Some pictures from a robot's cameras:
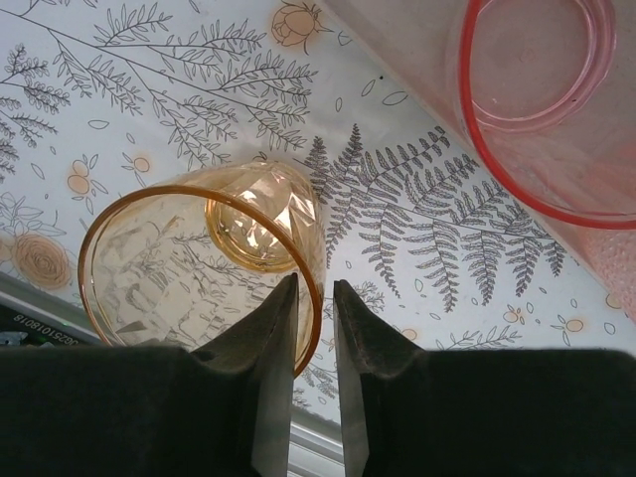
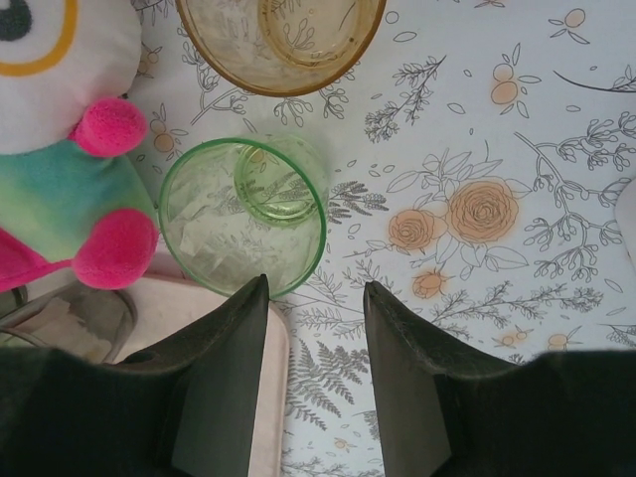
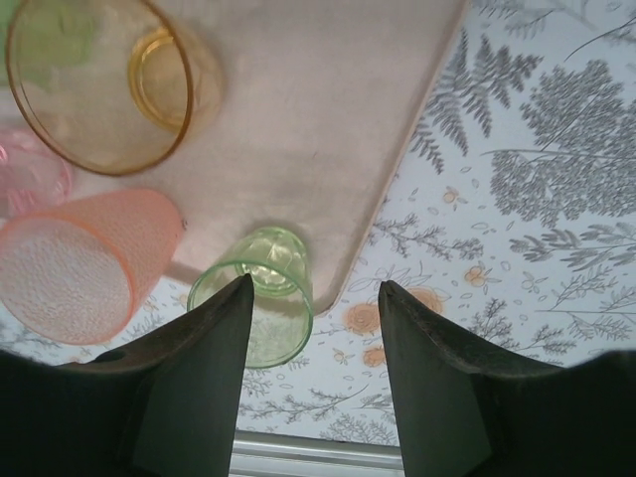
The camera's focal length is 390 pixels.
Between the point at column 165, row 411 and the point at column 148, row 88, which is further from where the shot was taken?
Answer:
The point at column 148, row 88
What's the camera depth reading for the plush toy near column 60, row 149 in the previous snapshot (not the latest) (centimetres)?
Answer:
Roughly 18.6 cm
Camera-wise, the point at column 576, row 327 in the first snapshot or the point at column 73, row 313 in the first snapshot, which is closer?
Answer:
The point at column 576, row 327 in the first snapshot
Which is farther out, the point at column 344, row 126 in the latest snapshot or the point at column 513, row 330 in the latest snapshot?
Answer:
The point at column 513, row 330 in the latest snapshot
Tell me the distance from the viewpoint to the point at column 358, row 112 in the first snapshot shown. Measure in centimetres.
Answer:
Roughly 18.4 cm
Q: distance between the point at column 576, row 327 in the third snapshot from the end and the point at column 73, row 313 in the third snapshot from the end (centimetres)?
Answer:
Roughly 31.0 cm
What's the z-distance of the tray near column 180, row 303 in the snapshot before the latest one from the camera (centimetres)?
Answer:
Roughly 27.9 cm
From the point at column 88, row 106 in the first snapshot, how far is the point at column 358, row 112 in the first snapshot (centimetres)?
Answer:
Roughly 13.9 cm
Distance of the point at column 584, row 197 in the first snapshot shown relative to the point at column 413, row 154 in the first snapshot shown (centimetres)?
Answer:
Roughly 8.2 cm
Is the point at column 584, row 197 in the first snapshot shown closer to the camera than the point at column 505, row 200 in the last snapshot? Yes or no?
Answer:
Yes
